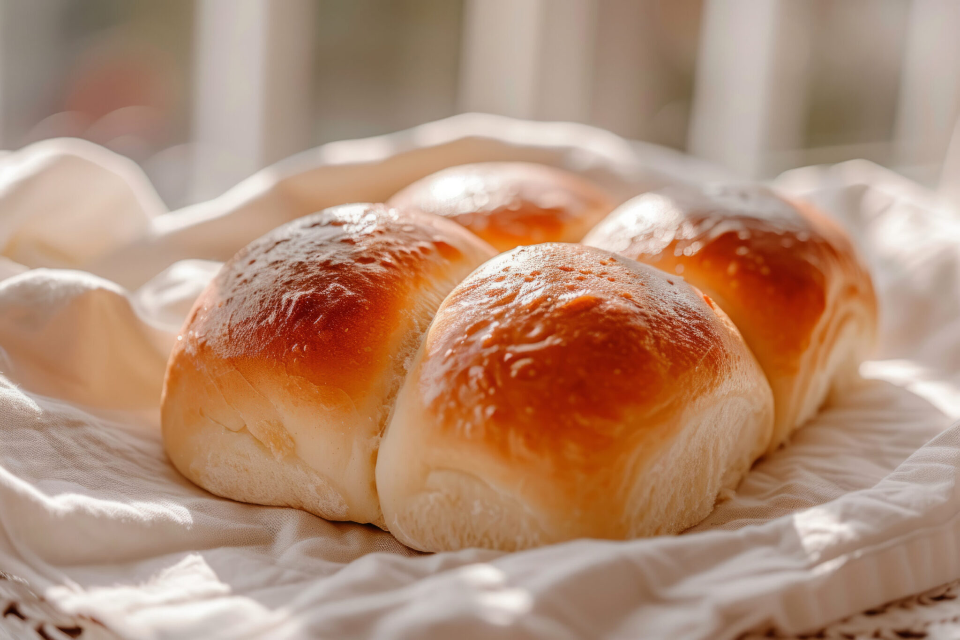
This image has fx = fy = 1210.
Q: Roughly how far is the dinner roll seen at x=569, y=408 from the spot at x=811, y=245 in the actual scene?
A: approx. 11.2 centimetres
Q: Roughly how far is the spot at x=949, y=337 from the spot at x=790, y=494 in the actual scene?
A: approx. 10.5 centimetres
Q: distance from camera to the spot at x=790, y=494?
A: approx. 27.4 centimetres
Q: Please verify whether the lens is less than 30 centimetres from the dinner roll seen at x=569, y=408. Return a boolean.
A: true
